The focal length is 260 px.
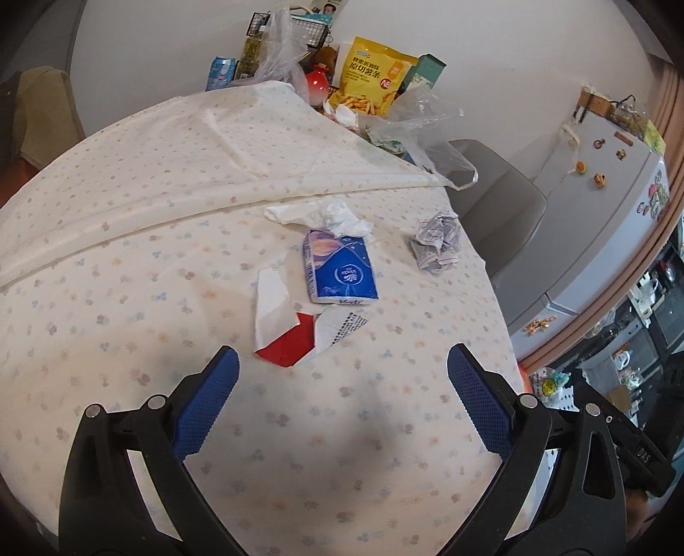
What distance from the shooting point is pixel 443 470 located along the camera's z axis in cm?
14.3

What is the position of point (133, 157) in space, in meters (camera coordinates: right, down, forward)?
(-0.272, -0.152, 0.237)

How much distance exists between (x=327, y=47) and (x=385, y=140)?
62.0 cm

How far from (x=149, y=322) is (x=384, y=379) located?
0.173m

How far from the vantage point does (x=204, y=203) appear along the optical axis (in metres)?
0.212

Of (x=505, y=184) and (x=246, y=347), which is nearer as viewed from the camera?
(x=246, y=347)

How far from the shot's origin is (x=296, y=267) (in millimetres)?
226

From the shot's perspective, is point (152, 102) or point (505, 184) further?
point (152, 102)

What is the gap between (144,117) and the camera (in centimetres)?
31.4

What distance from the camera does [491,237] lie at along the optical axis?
2.219 ft

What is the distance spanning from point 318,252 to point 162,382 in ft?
0.519

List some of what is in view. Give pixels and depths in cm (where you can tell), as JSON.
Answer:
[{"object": "blue tissue pack", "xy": [340, 270], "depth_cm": 21.3}, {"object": "white crumpled tissue", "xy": [329, 216], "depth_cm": 24.5}, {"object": "yellow chip bag", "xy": [376, 79], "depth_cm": 62.2}, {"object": "crumpled printed paper", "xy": [436, 242], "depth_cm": 28.3}, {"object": "flowered cloth", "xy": [128, 265], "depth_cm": 15.5}, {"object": "fridge", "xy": [598, 205]}]

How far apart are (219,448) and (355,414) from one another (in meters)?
0.090

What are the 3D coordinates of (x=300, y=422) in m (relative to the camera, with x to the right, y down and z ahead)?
(-0.025, 0.091, 0.141)

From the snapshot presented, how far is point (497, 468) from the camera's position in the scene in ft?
0.501

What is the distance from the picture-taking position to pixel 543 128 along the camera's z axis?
828 millimetres

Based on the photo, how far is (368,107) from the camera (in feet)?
2.237

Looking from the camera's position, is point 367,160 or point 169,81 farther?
point 169,81
